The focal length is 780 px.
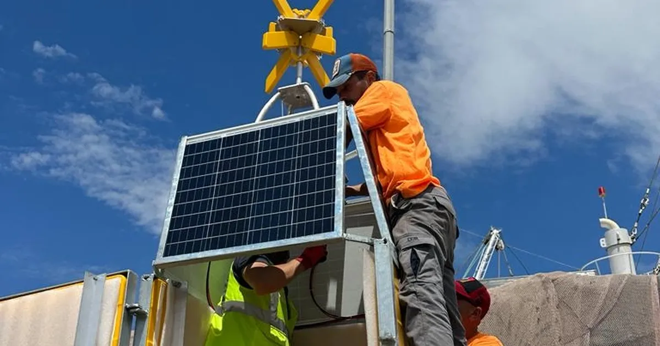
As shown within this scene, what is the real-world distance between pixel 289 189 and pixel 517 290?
176 inches

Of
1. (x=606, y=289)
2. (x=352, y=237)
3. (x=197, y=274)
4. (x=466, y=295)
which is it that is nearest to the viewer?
(x=352, y=237)

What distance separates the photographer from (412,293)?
3947 millimetres

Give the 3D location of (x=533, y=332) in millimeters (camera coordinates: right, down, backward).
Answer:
(1969, 1548, -7582)

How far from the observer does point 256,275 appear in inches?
173

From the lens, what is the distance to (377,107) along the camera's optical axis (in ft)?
15.3

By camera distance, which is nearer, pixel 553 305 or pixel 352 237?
pixel 352 237

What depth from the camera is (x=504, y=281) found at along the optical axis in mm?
9875

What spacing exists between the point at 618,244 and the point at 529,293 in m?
5.72

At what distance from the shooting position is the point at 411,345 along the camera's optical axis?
387cm

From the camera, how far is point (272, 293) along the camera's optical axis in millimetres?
4777

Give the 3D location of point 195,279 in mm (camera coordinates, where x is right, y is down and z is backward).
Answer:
(-772, 611, -4492)

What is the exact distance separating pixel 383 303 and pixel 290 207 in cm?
75

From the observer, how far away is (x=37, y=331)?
4184 mm

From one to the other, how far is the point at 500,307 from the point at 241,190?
4.38 metres

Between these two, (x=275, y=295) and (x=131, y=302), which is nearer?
(x=131, y=302)

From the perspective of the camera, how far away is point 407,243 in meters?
4.13

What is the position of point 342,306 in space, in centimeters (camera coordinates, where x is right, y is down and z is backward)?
(9, 88, -519)

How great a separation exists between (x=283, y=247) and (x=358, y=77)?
165 centimetres

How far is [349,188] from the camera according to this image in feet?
16.9

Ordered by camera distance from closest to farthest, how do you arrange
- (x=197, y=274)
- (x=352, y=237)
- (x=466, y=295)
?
1. (x=352, y=237)
2. (x=197, y=274)
3. (x=466, y=295)

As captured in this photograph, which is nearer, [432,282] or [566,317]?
[432,282]

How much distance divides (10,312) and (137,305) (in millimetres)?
899
